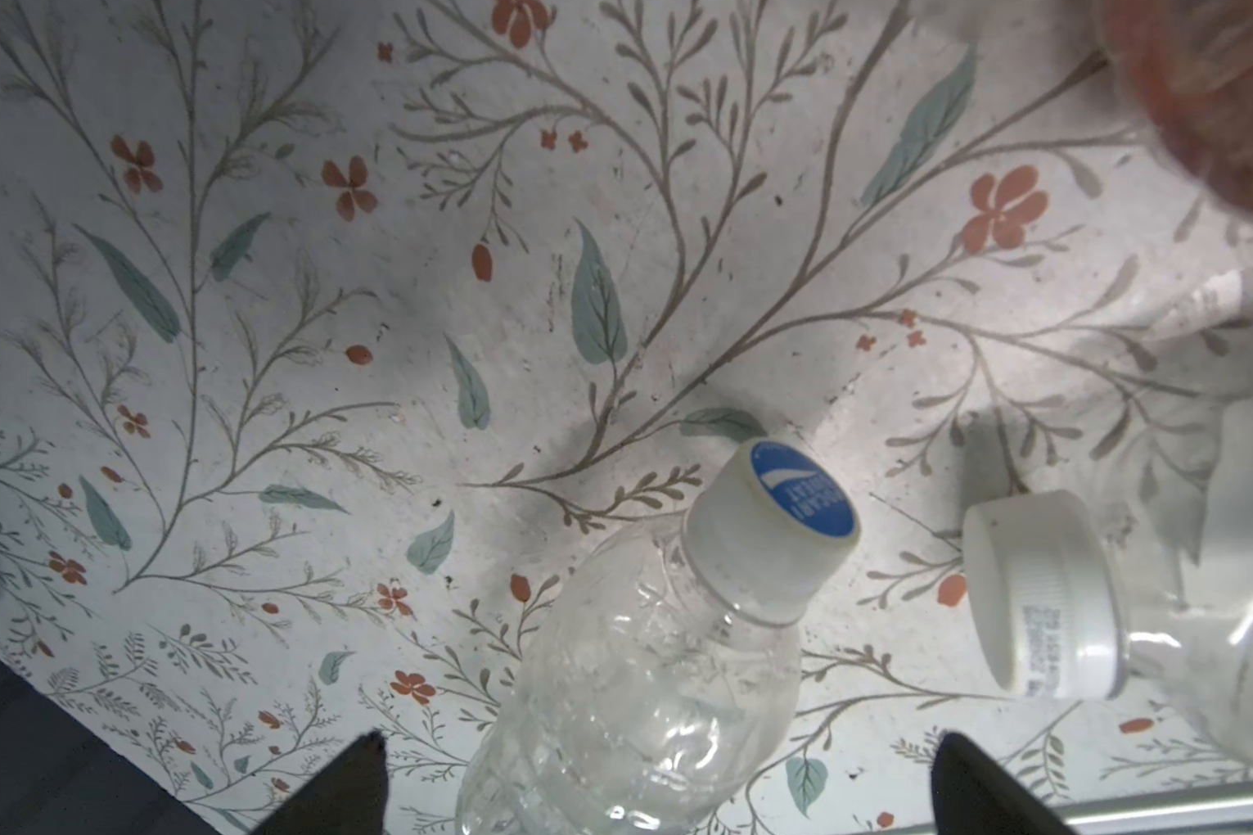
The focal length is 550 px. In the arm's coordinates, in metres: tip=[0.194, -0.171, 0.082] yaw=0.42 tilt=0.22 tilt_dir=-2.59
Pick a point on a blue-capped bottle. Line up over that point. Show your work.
Blue-capped bottle: pixel (691, 700)
Spot straight below the gripper: (705, 514)
Gap right in the image ≈ 0.005 m, ignoring height (the point only appears left of the landing spot because of the viewpoint)
Gap up in the image ≈ -0.007 m
Image right, in the arm's axes = (cos(yaw), sin(yaw)) = (cos(0.42), sin(0.42)) = (0.913, 0.408)
Image up, in the arm's axes = (-sin(yaw), cos(yaw)) = (-0.408, 0.913)
Move = gap right * image right + gap up * image up = 0.005 * (0.913, 0.408) + (-0.007) * (-0.408, 0.913) = (0.007, -0.004) m
Goal = tip + move = (0.194, -0.171) + (0.007, -0.004) = (0.201, -0.175) m
Distance to move = sqrt(0.007^2 + (-0.004)^2) = 0.008 m
Lined up before moving (within 0.02 m)? 0.008 < 0.02, so yes
